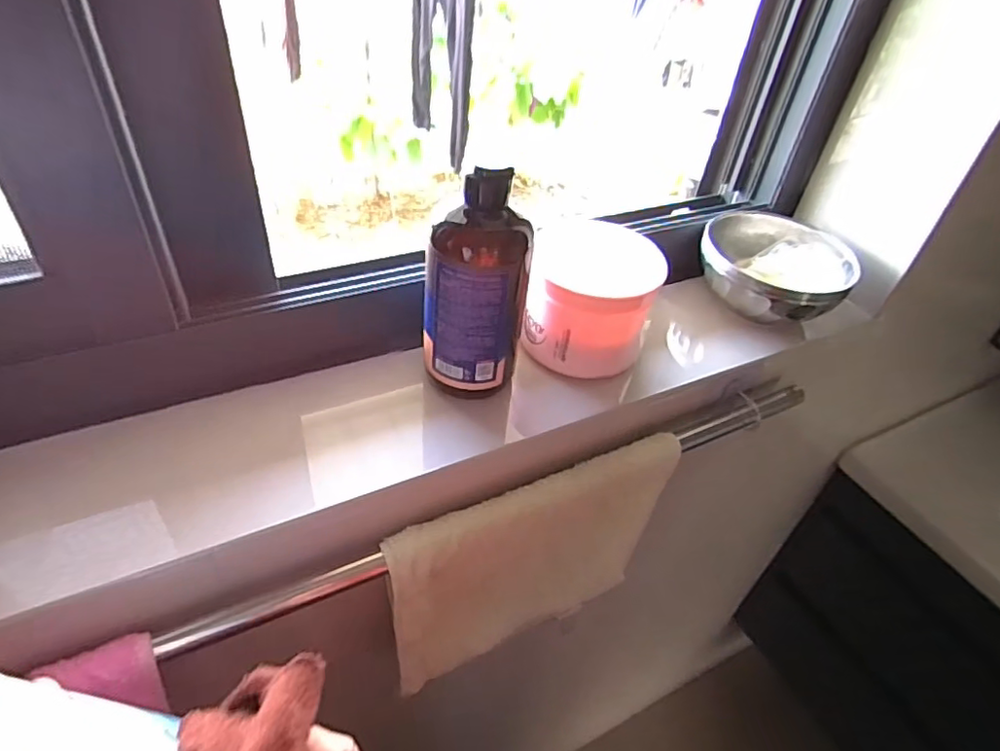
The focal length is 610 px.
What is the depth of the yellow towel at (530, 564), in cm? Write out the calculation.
Edges: (392, 614), (676, 466)
Physical size ≈ 25.9 cm
Size in the image = √((676 − 392)² + (614 − 466)²) = 320 px
Depth = focal length × physical size / size in the image = 610 × 25.9 / 320 = 49.4 cm
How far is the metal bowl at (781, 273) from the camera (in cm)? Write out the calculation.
Edges: (702, 232), (851, 291)
Physical size ≈ 14.3 cm
Size in the image = √((851 − 702)² + (291 − 232)²) = 160 px
Depth = focal length × physical size / size in the image = 610 × 14.3 / 160 = 54.5 cm
